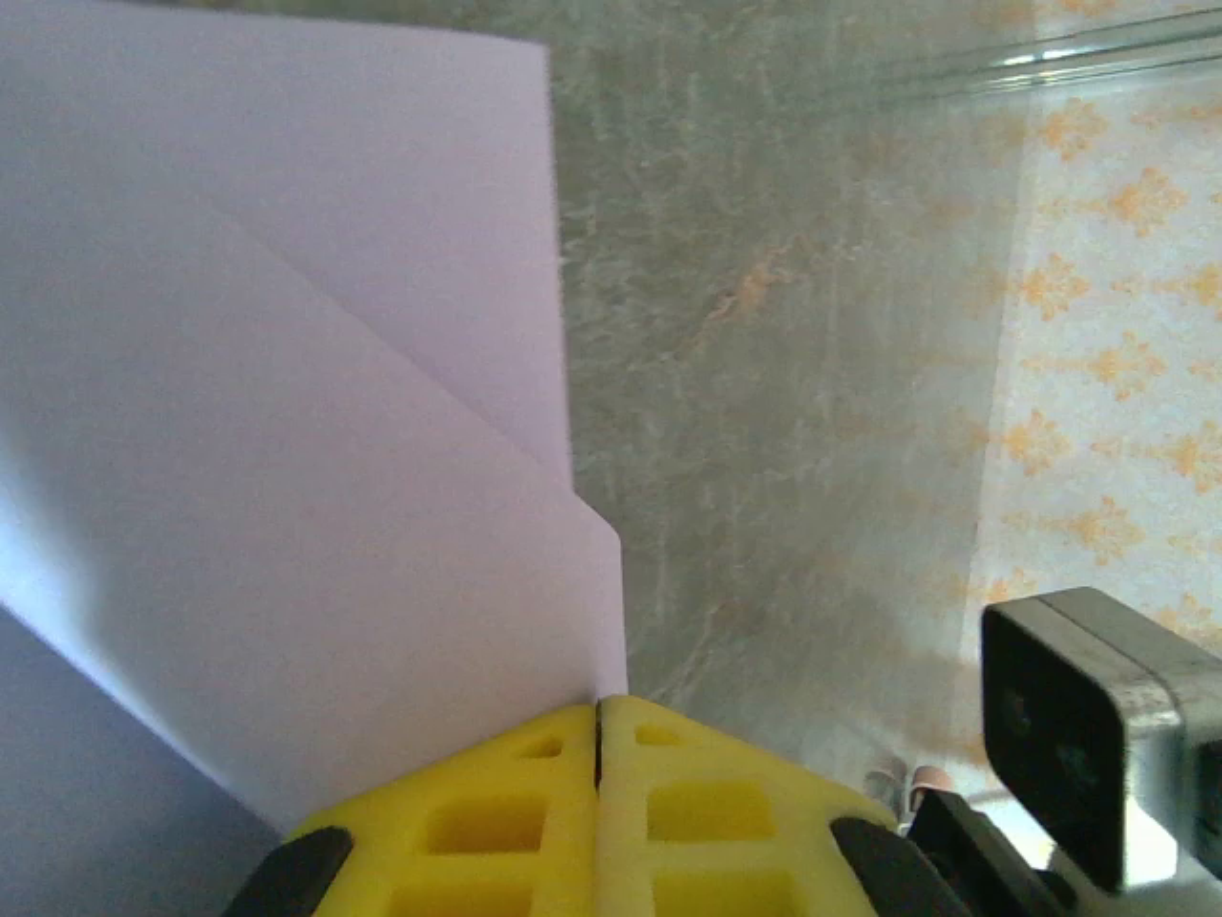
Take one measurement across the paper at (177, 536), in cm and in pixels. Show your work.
True size: about 3.4 cm
Edge pixels: (75, 663), (356, 318)
Apparent size = sqrt((356 - 75)^2 + (663 - 318)^2) = 445 px
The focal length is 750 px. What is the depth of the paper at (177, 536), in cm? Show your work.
Distance from the camera = focal length * true size / apparent size = 750 * 3.4 / 445 = 5.7 cm
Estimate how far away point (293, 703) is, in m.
0.063
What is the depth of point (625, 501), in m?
0.128
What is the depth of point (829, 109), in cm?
19.5
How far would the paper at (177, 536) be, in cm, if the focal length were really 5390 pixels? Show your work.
Distance from the camera = focal length * true size / apparent size = 5390 * 3.4 / 445 = 41.2 cm
